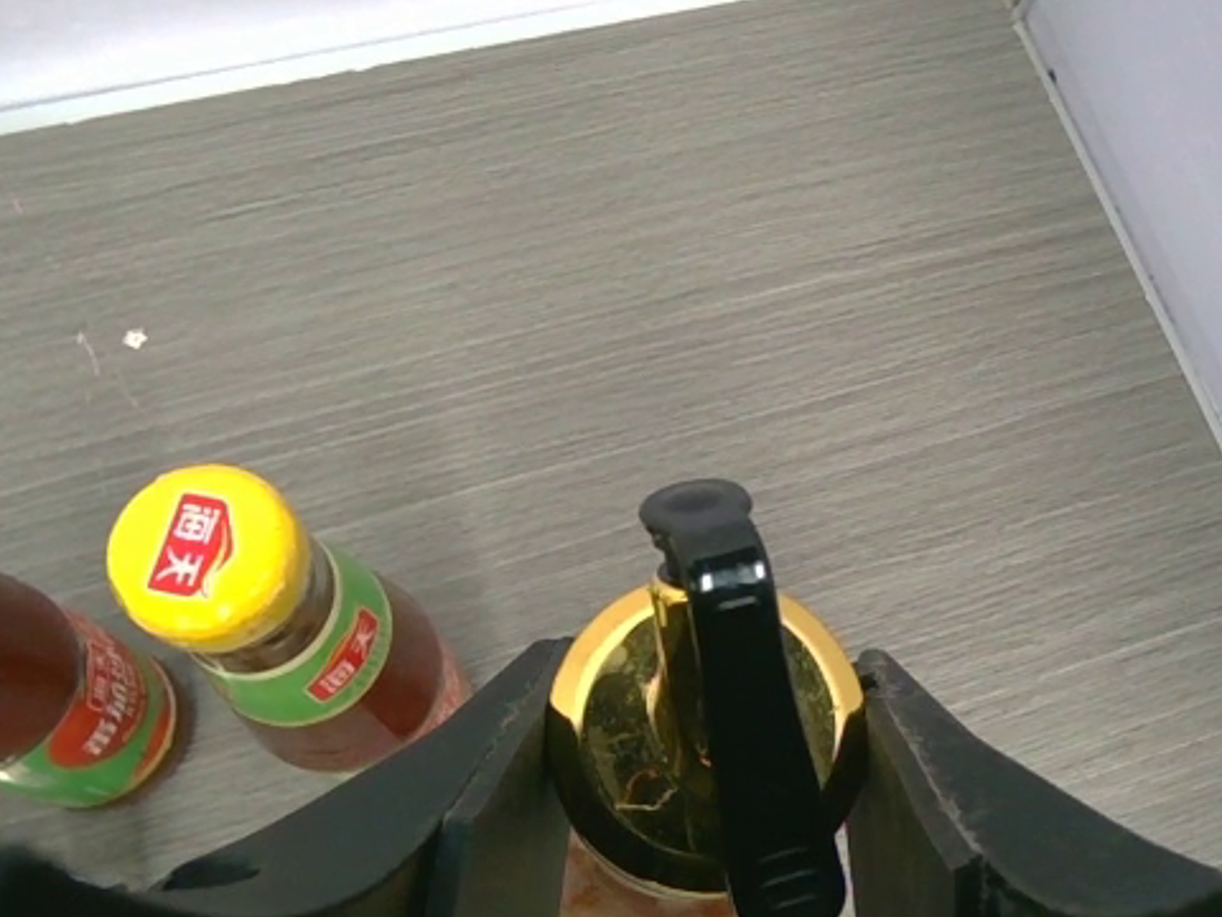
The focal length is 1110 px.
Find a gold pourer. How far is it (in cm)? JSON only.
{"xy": [703, 691], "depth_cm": 10.0}
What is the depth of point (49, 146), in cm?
43.5
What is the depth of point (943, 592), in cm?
40.4
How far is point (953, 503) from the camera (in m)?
0.417
